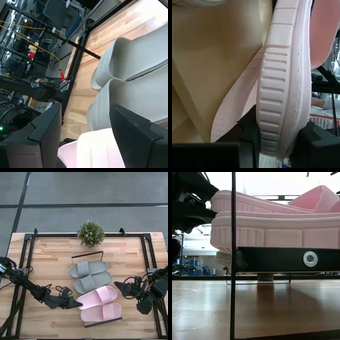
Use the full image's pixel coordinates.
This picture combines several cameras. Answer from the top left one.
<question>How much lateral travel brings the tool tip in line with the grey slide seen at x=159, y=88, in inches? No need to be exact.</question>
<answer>5 inches to the right</answer>
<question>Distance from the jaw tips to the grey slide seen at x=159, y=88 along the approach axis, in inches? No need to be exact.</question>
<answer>4 inches</answer>
